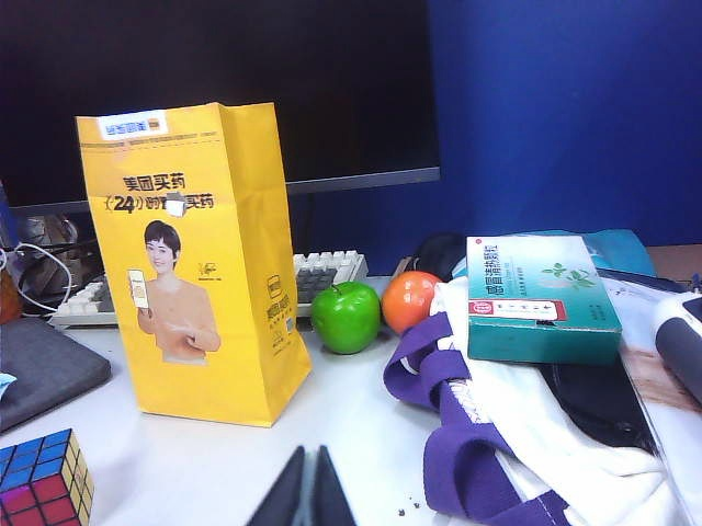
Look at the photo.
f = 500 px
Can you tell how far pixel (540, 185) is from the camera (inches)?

~26.9 inches

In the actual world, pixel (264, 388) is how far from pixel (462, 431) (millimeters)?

~191 millimeters

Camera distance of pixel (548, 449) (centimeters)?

~31.5 centimeters

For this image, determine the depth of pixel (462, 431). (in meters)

~0.317 meters

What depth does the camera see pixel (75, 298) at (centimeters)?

~75.0 centimeters

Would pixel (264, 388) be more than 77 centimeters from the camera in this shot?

no

